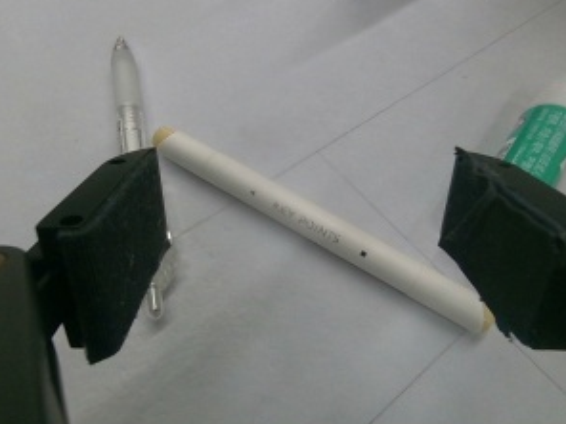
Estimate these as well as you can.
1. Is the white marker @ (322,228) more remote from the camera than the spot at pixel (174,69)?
no
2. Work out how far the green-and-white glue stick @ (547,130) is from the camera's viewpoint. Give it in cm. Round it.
Roughly 16 cm.
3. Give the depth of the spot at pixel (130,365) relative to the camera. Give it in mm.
The spot at pixel (130,365) sits about 135 mm away.
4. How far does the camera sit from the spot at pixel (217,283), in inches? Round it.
Its depth is about 6 in.
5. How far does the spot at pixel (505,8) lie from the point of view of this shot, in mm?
Maybe 248 mm.
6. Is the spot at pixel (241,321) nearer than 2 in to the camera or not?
no
